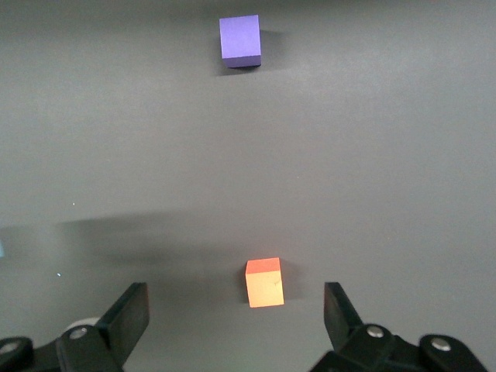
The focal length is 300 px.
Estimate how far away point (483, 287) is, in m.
0.558
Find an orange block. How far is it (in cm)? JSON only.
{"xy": [264, 280], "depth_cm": 51.6}
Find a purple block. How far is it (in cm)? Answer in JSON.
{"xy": [240, 31], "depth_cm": 46.3}
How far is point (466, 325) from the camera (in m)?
0.570
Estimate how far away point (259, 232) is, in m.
0.567
